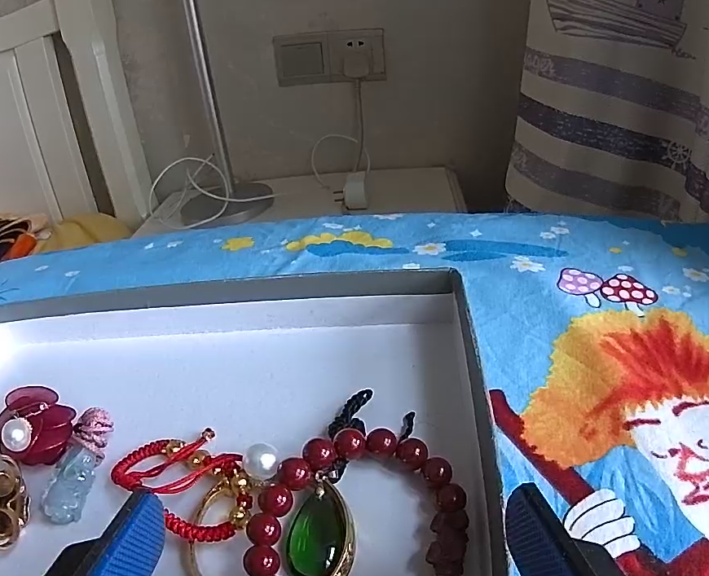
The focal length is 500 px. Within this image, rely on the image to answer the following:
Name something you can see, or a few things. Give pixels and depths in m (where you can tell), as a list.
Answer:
- dark red bead bracelet (358, 536)
- red cord bracelet (170, 479)
- green pendant (313, 540): 0.150 m

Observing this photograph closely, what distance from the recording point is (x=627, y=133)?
1.515 feet

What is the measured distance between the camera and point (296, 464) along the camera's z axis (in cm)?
16.6

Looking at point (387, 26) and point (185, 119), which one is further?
point (185, 119)

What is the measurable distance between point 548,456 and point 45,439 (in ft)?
0.711

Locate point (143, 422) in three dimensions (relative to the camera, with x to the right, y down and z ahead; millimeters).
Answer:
(-99, 60, 213)

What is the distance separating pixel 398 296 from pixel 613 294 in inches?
5.23

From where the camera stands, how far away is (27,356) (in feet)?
0.866

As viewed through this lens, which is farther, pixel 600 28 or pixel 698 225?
pixel 600 28

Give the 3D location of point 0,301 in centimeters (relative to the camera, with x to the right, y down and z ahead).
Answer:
(-27.2, 0.0, 31.9)

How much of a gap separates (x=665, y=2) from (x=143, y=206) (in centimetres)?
86.2

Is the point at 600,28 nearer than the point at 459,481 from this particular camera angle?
No

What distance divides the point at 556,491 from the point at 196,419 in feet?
0.512

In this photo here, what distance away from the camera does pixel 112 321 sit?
265mm

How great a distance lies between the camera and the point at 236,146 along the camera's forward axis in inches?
33.56

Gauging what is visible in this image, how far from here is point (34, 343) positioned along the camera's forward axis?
0.272m

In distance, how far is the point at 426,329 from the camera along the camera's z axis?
0.812 feet

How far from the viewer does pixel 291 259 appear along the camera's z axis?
0.318 meters
